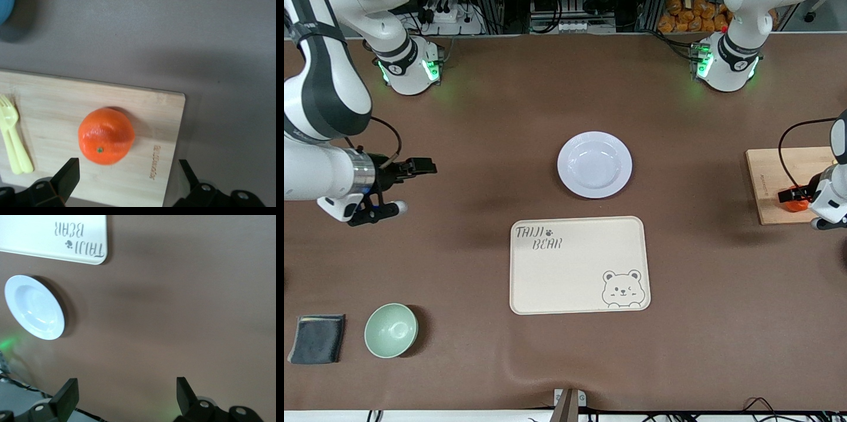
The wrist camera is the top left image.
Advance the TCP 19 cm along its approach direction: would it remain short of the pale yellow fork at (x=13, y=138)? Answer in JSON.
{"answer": false}
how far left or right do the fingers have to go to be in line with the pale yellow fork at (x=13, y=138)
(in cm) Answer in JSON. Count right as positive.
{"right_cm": -20.3}
